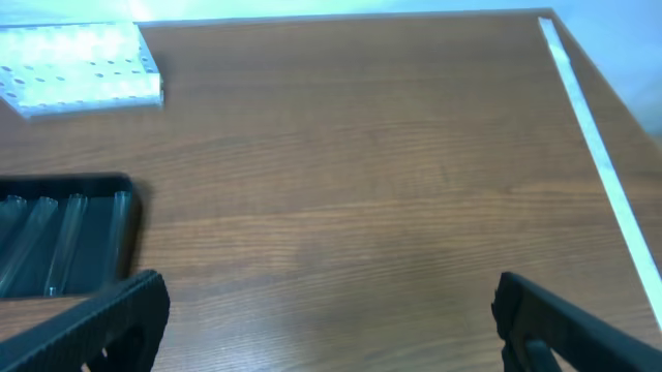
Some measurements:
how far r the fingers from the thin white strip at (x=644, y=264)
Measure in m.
0.444 m
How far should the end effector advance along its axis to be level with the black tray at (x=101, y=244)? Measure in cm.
18.8 cm
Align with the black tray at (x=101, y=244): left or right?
left
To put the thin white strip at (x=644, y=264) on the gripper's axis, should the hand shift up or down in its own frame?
down
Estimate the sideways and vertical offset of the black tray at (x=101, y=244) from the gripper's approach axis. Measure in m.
left 0.228 m, then down 0.131 m
